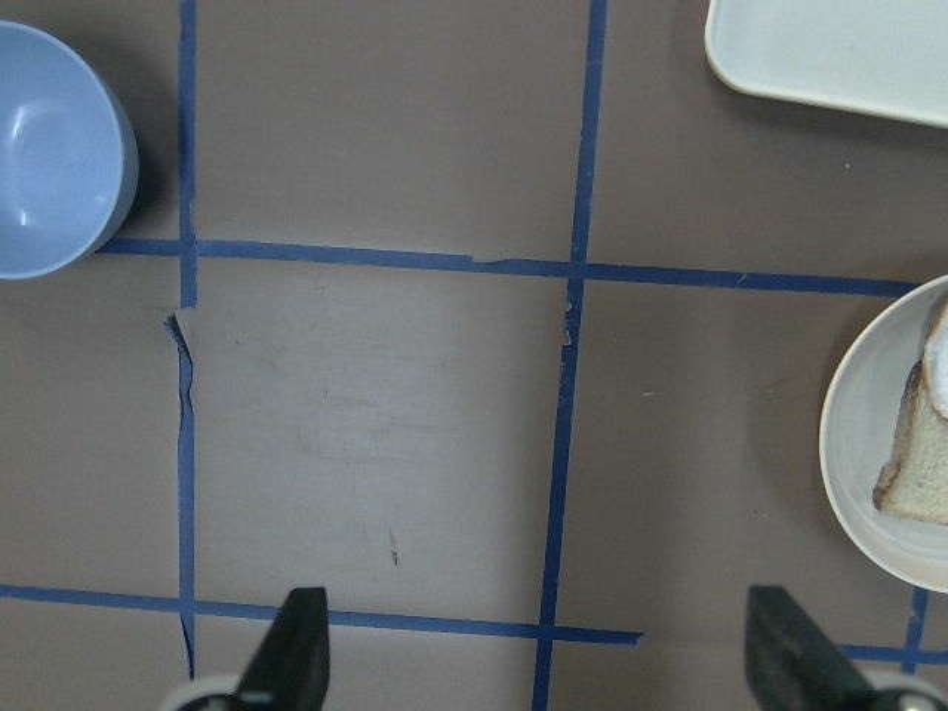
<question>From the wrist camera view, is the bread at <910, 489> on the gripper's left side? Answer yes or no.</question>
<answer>no</answer>
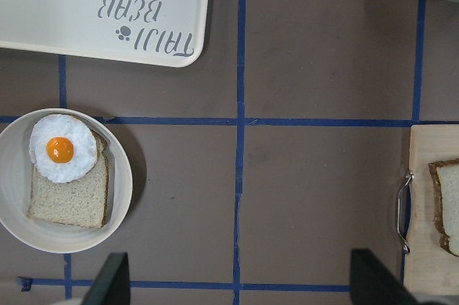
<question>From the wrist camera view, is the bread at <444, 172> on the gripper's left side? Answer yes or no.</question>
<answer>no</answer>
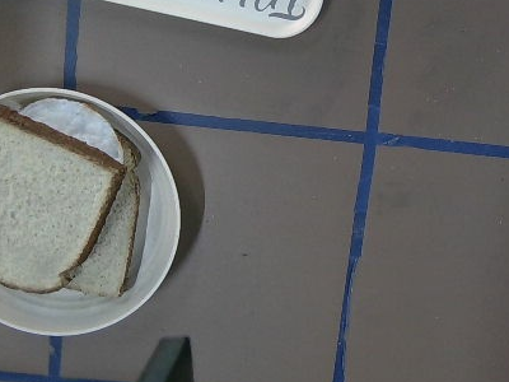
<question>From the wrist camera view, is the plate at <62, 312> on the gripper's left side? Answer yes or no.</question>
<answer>yes</answer>
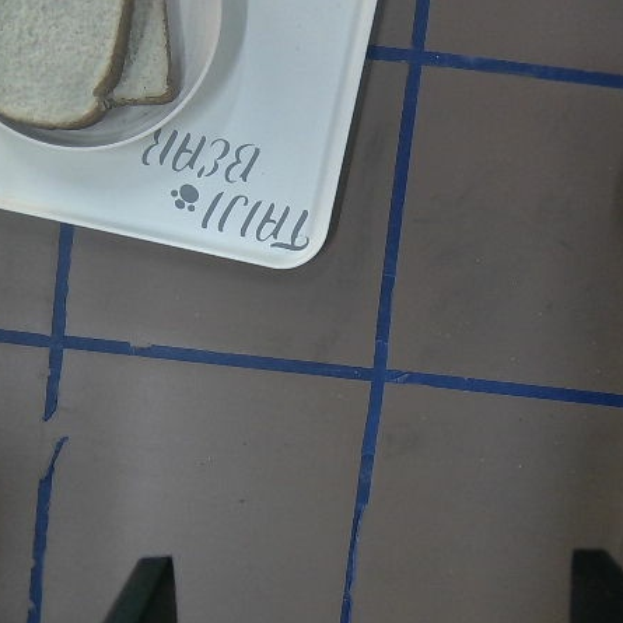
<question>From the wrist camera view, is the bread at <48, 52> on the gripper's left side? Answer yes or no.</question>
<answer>yes</answer>
